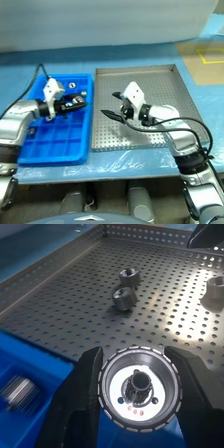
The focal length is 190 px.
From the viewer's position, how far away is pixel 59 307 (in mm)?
306

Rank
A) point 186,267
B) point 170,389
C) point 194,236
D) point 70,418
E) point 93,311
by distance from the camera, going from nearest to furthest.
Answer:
1. point 70,418
2. point 170,389
3. point 194,236
4. point 93,311
5. point 186,267

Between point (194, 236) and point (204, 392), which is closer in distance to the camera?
point (204, 392)

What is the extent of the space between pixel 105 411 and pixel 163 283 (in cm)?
30.4

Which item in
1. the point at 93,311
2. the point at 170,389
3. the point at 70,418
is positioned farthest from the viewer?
the point at 93,311

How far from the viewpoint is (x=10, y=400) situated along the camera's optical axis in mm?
145

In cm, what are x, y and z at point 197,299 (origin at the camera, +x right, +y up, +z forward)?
(14.1, 6.0, 29.8)

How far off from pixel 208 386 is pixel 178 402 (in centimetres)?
1.7

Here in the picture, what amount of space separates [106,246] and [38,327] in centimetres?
30.1

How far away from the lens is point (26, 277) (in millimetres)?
319

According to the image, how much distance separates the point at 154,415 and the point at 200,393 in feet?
0.079

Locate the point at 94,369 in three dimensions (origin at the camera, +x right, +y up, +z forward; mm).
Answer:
(-8, -16, 84)

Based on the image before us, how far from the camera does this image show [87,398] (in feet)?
0.214

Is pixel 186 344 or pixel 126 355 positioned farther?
pixel 186 344

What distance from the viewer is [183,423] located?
78mm

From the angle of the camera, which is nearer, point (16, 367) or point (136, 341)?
point (16, 367)

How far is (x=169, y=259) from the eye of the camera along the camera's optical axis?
1.300 ft

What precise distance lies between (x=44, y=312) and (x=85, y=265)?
16.9 cm

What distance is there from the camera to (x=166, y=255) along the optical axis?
411 millimetres

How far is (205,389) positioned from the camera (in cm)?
6.4

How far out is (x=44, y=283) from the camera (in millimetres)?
358

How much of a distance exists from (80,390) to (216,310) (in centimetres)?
28.0

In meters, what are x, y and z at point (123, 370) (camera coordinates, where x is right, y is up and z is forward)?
(0.006, -0.017, 0.091)
